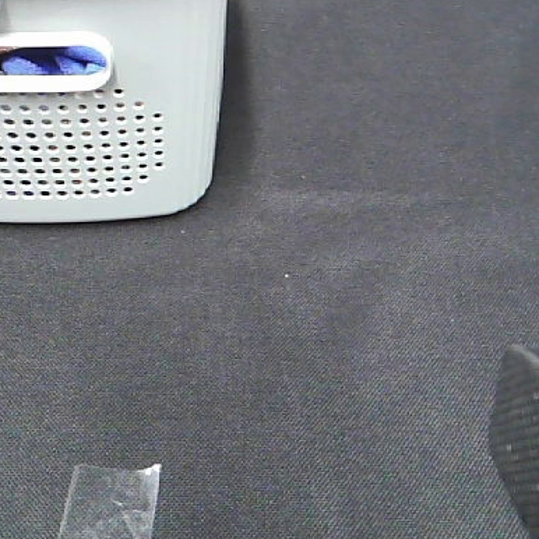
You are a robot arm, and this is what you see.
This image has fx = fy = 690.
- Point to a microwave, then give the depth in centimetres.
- I can't find the microwave in this picture.
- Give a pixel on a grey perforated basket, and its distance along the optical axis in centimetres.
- <34, 143>, 40.0cm
